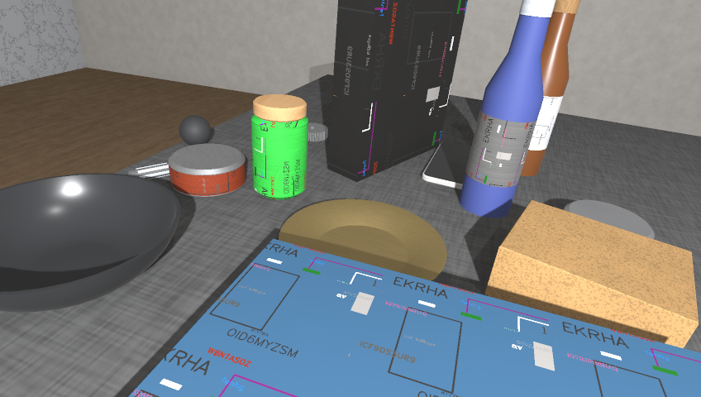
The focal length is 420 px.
Prompt: Distance of the screwdriver at (151, 171) from the lens? No need to be exact. Tell me briefly.
Response: Around 496 mm.

Prompt: What's the depth of the gear at (317, 132) in this frame? No need to be exact. Tell me briefly.
Response: 651 mm or so.

Prompt: Which object has the greater depth, the phone at (448, 165) or the plate at (369, 236)? Tell me briefly.
Response: the phone

Prompt: Of the two, point (656, 319) and point (520, 293), which is closest to the camera? Answer in a sentence.
Response: Point (656, 319) is in front.

Prompt: Point (621, 313) closer than point (478, 128)?
Response: yes

Prompt: how far away is the screwdriver at (151, 171) from the gear at (317, 132)
No need to be exact. Tell me briefly.
Response: Approximately 249 mm.

